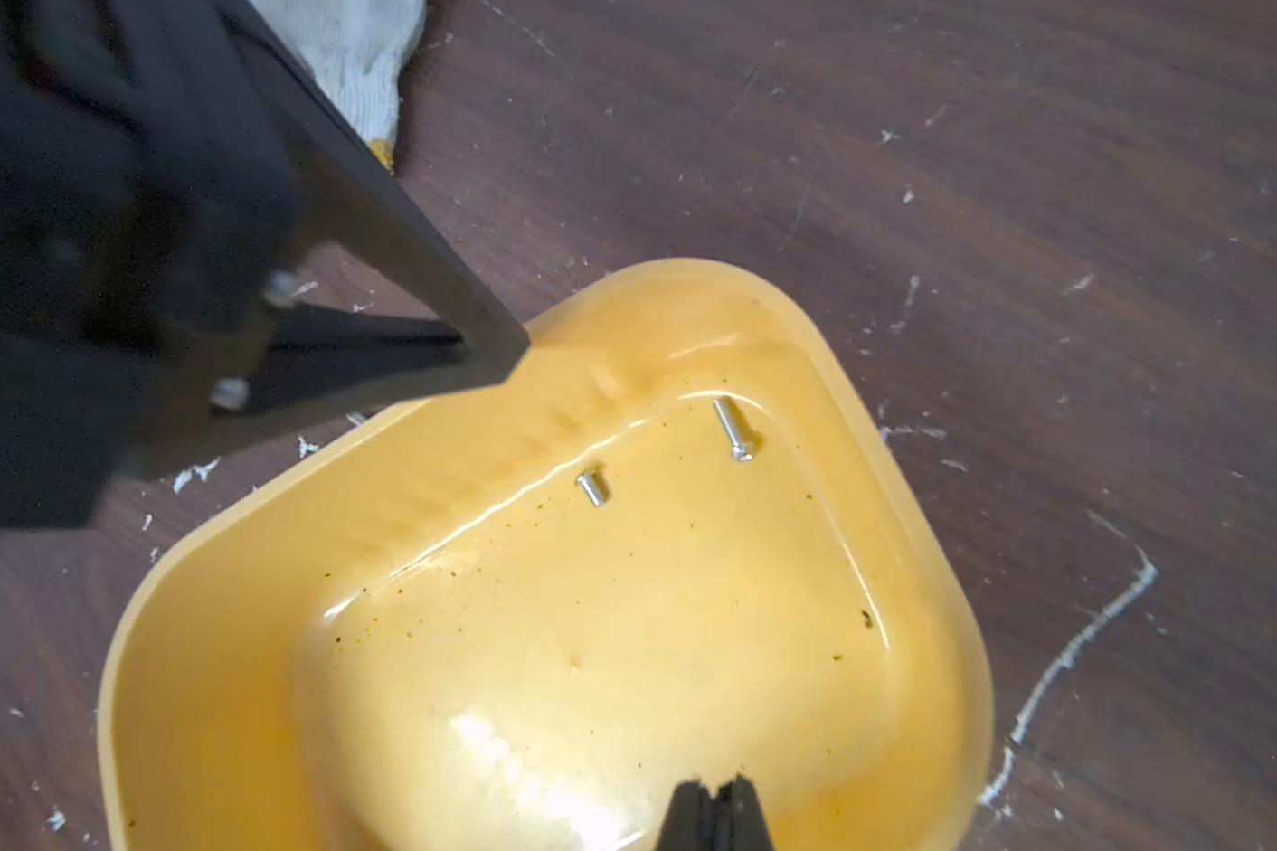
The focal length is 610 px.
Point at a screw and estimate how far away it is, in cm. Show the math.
Pixel: (727, 410)
Endpoints: (723, 397), (748, 460)
Span in pixels = √((748 − 723)² + (460 − 397)²) = 68 px
True span ≈ 2.4 cm
Depth = focal length × true span / span in pixels = 610 × 2.4 / 68 = 21.5 cm
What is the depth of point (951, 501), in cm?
20.5
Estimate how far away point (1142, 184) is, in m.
0.210
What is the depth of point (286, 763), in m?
0.228
